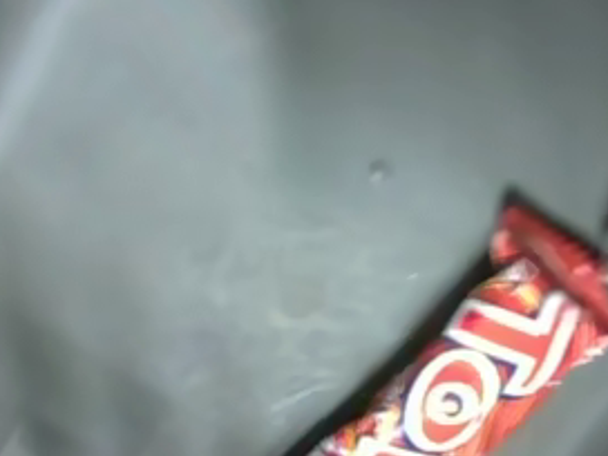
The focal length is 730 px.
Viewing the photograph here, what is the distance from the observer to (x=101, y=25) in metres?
0.220

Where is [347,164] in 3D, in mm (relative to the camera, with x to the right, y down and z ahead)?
(13, -18, 217)

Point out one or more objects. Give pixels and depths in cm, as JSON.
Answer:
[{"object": "red candy bar", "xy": [441, 441], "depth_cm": 20.2}]

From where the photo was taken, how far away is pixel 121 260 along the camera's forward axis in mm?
230

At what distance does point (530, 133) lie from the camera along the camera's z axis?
0.685 feet

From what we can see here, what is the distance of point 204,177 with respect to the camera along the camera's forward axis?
0.732 ft

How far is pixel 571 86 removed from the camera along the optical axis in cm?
20.5

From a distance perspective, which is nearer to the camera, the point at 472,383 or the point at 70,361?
the point at 472,383

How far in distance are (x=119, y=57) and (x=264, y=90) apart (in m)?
0.042

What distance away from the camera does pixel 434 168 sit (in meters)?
0.214

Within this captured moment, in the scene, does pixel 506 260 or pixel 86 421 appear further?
pixel 86 421

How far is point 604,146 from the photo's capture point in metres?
0.206

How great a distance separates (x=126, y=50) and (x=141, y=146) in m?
0.027

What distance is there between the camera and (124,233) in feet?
0.750

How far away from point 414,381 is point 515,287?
0.039 metres

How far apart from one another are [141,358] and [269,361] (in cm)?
4.0

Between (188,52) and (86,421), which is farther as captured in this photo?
(86,421)

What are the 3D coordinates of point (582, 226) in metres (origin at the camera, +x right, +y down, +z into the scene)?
(0.083, -0.001, 0.209)
